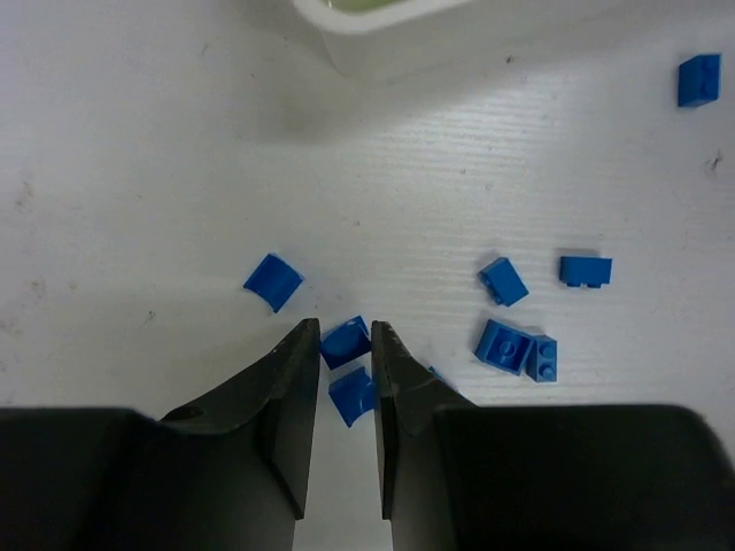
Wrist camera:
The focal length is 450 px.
1. Now find how far the surface at 542,29 is from the surface at 464,164. [inches]
2.2 inches
2. What's the distance between the surface at 594,334 and the surface at 237,195? [inches]
5.7 inches
3. Work out how far the surface at 198,172 is from the camera's viewpoint. [inches]
6.4 inches
4. depth from camera for the surface at 171,290
[inches]
6.6 inches
